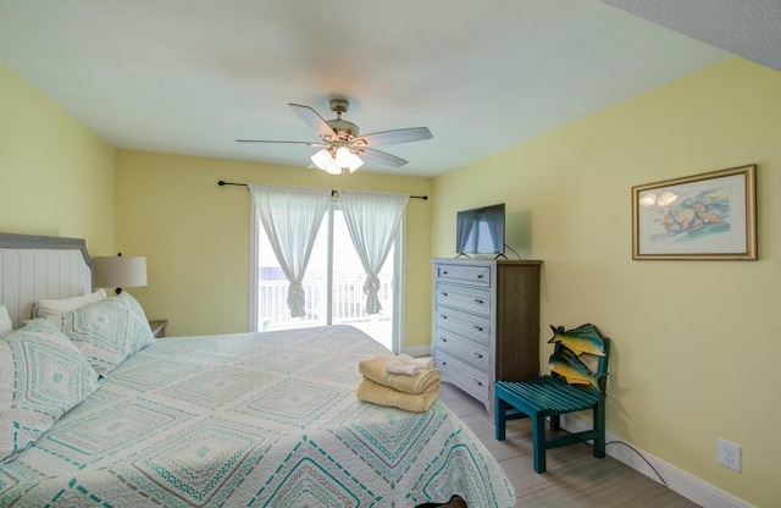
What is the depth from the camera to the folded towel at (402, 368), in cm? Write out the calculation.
Edges: (387, 364), (417, 372)
Actual size across the line of sight ≈ 14.6 cm
Size in pixels = √((417 - 387)² + (372 - 364)²) = 31 px
Focal length ≈ 330 px
Distance = focal length × actual size / size in pixels = 330 × 14.6 / 31 = 155.4 cm
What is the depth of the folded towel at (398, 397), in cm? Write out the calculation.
Edges: (356, 393), (438, 398)
Actual size across the line of sight ≈ 38.1 cm
Size in pixels = √((438 - 356)² + (398 - 393)²) = 82 px
Distance = focal length × actual size / size in pixels = 330 × 38.1 / 82 = 153.3 cm
